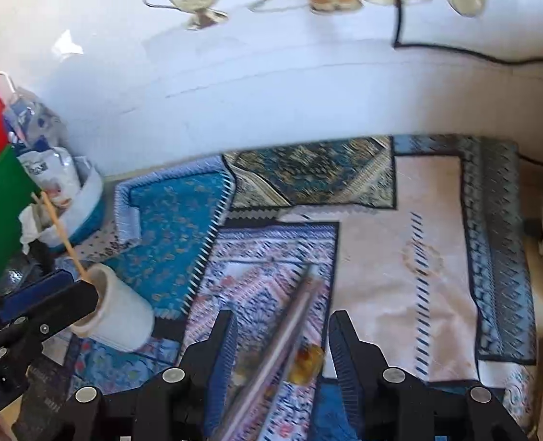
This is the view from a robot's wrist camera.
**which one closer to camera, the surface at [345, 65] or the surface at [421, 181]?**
the surface at [345, 65]

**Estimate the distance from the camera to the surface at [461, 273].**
28.3 centimetres

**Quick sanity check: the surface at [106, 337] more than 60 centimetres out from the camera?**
no

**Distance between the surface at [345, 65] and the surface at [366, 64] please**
2.5 centimetres

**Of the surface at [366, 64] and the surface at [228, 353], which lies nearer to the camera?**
the surface at [228, 353]

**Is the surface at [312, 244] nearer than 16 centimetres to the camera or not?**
no

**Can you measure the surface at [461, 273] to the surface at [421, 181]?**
13.6 centimetres

